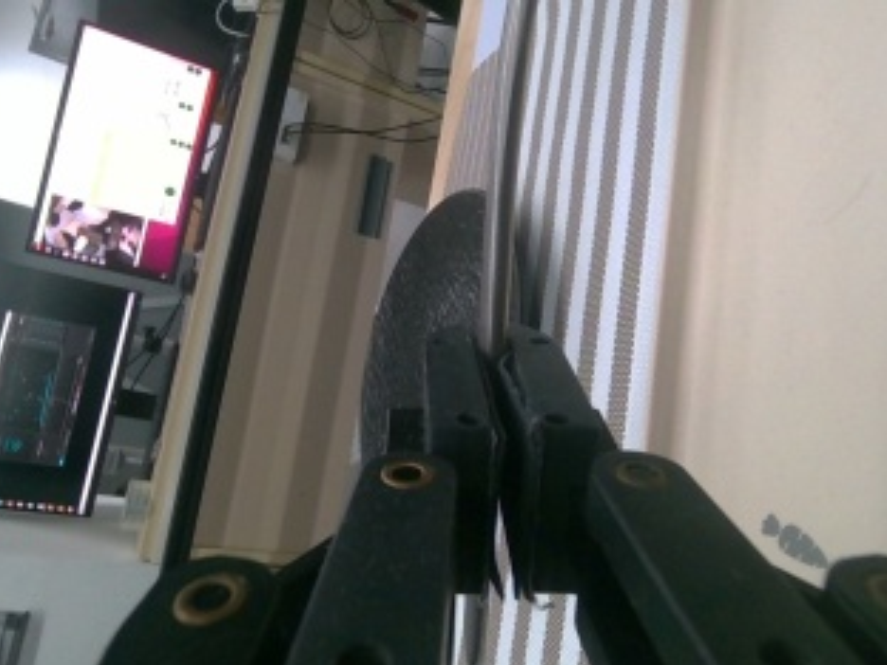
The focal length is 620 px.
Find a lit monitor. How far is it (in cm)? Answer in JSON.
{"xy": [123, 149], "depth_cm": 158.1}
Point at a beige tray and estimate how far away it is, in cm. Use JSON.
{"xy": [874, 285], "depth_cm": 16.4}
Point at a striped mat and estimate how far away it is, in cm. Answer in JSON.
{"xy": [592, 186], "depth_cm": 29.4}
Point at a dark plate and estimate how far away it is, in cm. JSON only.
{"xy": [425, 299], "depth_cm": 41.9}
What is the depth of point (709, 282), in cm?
21.4
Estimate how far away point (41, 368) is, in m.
1.548
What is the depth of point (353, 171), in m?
1.502
